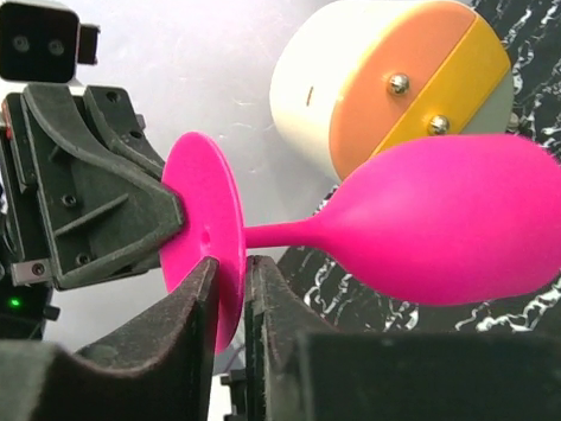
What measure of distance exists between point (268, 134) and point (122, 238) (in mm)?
569

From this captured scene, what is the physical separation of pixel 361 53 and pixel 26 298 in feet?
1.190

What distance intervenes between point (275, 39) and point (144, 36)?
0.192 meters

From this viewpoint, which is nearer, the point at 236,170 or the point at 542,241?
the point at 542,241

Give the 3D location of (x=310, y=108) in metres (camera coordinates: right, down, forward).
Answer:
(0.032, -0.112, 0.514)

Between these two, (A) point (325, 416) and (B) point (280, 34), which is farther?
(B) point (280, 34)

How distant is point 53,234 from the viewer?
0.206 metres

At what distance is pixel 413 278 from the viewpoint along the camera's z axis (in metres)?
0.171

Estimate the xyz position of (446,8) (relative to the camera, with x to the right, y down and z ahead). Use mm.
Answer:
(165, -200, 469)

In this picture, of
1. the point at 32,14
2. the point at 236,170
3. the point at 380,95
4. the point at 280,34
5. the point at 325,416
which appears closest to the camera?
the point at 325,416

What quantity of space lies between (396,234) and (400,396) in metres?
0.141

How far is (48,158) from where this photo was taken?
216 millimetres

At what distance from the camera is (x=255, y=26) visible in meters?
0.668

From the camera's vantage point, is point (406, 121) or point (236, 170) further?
point (236, 170)

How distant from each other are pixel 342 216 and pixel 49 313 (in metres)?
0.238

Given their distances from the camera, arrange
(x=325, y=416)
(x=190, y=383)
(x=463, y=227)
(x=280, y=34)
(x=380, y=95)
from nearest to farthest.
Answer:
(x=325, y=416) → (x=190, y=383) → (x=463, y=227) → (x=380, y=95) → (x=280, y=34)

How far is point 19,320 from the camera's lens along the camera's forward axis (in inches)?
11.85

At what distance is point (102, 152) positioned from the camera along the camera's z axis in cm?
20.0

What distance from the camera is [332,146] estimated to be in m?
0.485

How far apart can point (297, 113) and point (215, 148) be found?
414 millimetres

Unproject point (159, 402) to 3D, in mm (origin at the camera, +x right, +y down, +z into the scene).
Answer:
(-14, 21, 51)

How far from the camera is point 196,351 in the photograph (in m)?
0.087

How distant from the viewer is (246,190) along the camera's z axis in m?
0.772
